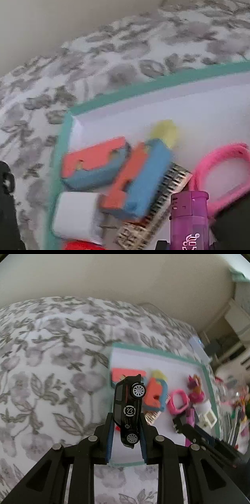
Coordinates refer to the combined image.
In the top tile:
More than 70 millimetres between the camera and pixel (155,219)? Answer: yep
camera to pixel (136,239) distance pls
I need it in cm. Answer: approximately 16.8 centimetres
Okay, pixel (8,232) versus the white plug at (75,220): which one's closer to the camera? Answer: pixel (8,232)
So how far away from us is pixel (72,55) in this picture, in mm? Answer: approximately 442 millimetres
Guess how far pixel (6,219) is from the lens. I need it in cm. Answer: approximately 13.1 centimetres
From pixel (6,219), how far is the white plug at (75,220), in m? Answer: approximately 0.070 metres
